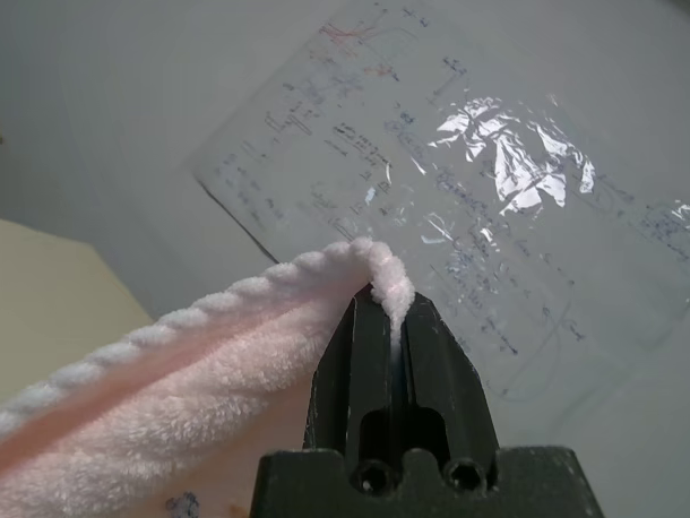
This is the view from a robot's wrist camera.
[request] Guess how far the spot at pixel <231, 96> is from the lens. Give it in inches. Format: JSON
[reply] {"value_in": 56.1}
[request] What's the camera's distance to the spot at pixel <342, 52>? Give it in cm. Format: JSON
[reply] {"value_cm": 140.5}
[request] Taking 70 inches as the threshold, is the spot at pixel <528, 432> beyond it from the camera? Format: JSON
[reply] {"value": false}
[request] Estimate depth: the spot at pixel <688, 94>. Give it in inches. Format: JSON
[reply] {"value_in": 51.0}
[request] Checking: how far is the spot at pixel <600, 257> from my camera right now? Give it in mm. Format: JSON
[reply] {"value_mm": 1263}
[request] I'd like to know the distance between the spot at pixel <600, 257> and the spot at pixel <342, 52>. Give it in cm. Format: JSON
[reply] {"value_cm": 99.1}
